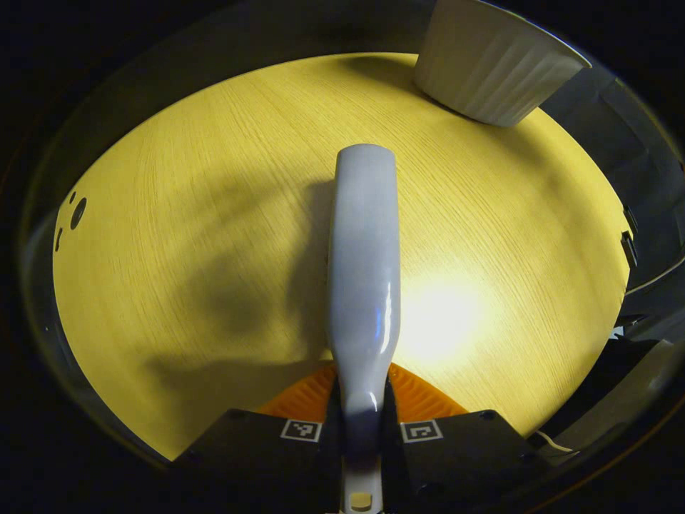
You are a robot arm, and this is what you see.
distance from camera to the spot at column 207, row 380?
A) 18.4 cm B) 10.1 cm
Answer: B
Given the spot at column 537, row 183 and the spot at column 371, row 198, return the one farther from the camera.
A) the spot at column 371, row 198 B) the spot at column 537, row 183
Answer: B
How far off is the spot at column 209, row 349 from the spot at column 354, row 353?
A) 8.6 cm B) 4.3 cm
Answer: A
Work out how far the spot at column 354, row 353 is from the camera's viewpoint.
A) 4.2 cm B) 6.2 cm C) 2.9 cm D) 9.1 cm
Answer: D
